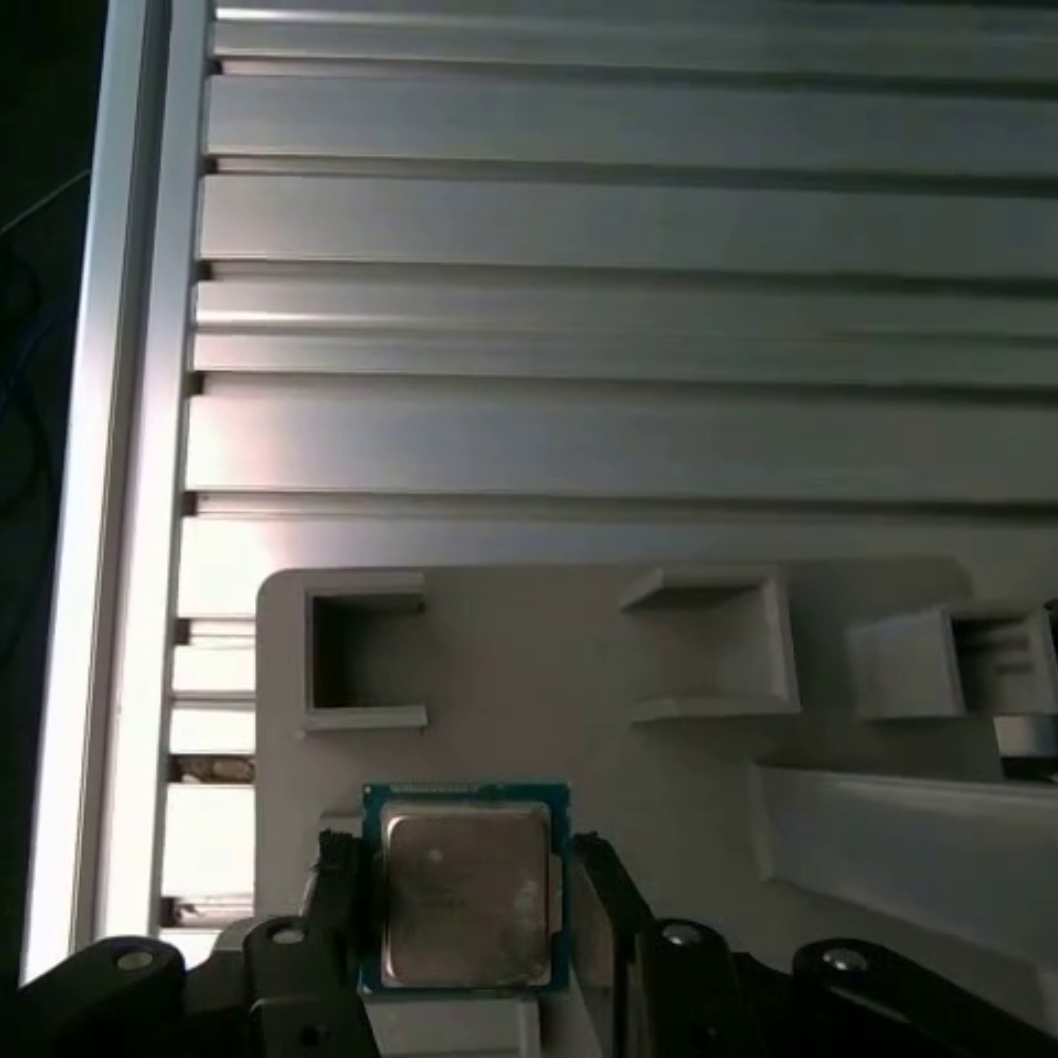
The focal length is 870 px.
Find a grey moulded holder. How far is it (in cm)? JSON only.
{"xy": [713, 622], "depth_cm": 25.7}
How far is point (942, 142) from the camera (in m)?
0.304
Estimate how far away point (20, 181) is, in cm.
120.5
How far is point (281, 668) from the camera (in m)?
0.255
